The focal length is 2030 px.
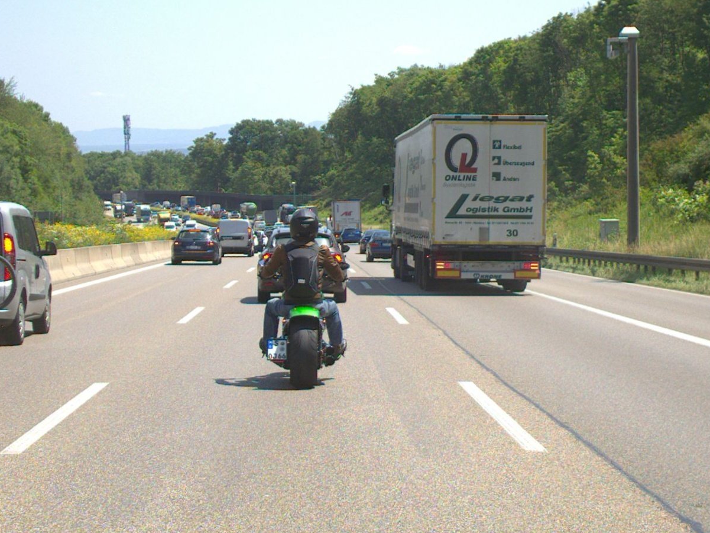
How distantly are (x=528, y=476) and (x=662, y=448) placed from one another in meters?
1.91

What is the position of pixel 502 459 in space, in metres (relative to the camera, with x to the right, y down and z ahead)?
(0.97, 1.26, 13.32)

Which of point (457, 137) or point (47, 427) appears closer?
point (47, 427)

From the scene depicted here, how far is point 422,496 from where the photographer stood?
37.6 ft

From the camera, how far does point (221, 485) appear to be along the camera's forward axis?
38.9 ft

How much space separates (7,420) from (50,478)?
12.2ft

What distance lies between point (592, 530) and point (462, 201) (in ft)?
112

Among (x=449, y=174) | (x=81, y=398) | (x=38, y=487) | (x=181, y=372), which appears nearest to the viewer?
(x=38, y=487)

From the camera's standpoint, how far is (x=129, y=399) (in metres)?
17.7

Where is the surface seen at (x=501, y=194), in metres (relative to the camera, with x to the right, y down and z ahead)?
(3.19, -1.55, 44.28)

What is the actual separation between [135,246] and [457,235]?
27145mm

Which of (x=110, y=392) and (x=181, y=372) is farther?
(x=181, y=372)

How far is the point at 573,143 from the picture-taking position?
145 feet

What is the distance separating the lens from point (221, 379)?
20174 mm

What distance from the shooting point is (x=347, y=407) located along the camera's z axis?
1701 cm

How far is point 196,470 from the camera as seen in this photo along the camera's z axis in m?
12.6

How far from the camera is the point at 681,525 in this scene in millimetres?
10402

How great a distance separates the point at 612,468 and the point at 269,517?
2972mm

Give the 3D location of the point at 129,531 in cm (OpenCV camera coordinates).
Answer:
(-113, 132, 1013)

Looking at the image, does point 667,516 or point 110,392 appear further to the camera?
point 110,392

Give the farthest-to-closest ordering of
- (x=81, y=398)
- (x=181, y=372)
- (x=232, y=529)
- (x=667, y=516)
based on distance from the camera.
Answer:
(x=181, y=372), (x=81, y=398), (x=667, y=516), (x=232, y=529)

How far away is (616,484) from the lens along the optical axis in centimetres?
1213

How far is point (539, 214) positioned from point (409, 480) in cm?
3242
